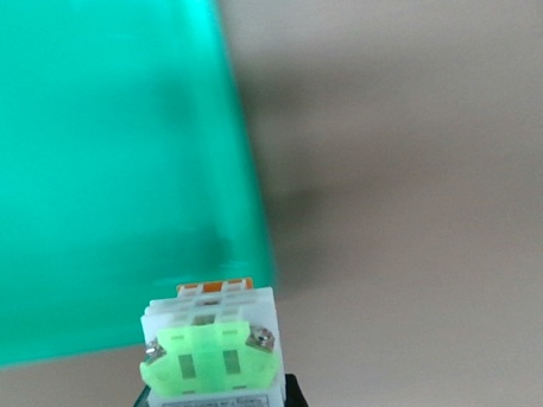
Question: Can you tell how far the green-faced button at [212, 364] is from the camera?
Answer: 12.7 centimeters.

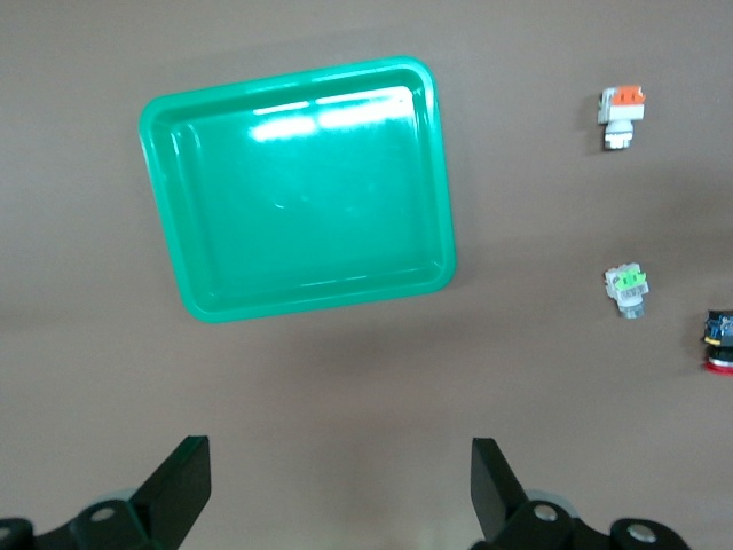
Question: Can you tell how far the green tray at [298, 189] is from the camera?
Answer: 53.0 centimeters.

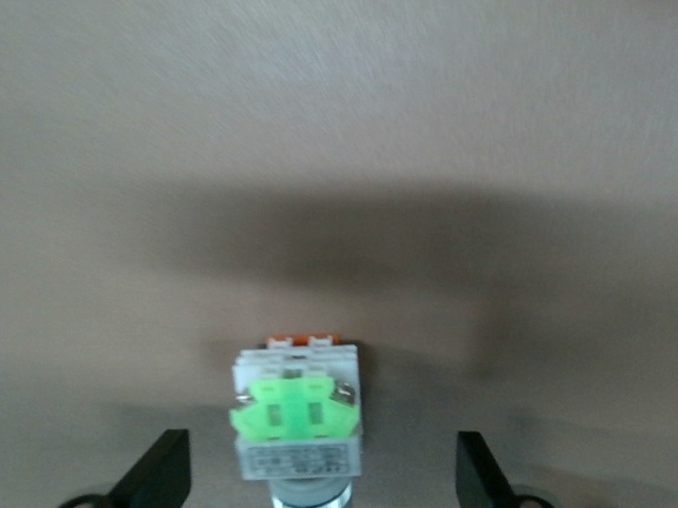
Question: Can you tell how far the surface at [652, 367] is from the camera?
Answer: 15.2 centimeters.

